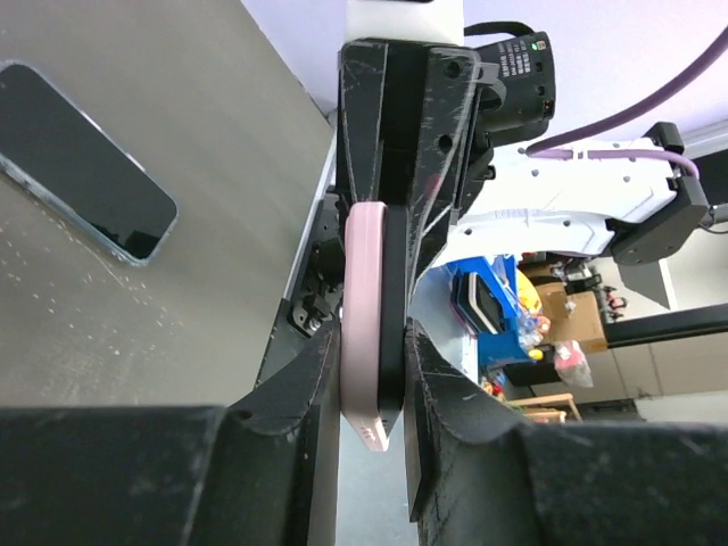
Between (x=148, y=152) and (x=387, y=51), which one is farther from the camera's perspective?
(x=148, y=152)

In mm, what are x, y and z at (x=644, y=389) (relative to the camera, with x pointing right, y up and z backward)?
(2478, -1045, -3971)

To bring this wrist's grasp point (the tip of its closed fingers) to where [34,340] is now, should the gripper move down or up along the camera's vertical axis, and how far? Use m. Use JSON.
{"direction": "down", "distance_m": 0.023}

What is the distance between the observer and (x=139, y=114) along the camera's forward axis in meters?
0.385

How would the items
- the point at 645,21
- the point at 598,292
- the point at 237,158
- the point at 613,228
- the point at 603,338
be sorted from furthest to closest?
1. the point at 598,292
2. the point at 603,338
3. the point at 645,21
4. the point at 237,158
5. the point at 613,228

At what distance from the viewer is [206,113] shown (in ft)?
1.502

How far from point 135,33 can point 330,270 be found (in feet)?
0.995

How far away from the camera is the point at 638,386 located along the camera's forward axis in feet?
13.054

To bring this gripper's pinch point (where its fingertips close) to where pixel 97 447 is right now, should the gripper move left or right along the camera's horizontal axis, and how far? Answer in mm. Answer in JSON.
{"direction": "left", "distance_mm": 21}

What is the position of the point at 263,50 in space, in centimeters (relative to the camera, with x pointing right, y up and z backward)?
(-13.9, 29.1, -57.5)

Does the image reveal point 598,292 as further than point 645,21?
Yes

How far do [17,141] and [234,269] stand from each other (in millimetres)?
200

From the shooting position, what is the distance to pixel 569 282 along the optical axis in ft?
14.421

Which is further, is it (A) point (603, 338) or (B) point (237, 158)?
(A) point (603, 338)

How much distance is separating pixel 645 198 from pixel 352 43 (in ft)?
1.021

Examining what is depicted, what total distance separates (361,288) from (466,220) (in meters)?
0.342

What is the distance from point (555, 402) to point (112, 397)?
3.457 metres

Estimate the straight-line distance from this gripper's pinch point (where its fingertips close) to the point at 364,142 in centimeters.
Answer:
9.9

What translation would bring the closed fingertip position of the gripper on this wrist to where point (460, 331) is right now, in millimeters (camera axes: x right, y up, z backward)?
(190, -103, -792)

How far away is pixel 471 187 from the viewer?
35.4 cm

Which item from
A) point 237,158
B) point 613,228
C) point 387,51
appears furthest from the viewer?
point 237,158

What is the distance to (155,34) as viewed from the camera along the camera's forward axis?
42.3cm

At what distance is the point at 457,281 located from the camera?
0.920 m

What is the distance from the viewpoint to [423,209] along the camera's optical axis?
7.86 inches

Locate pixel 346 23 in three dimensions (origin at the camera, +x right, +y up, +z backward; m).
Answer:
(-0.012, 0.124, -0.218)

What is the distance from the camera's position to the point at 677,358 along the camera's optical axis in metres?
3.793

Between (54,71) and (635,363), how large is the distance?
14.877ft
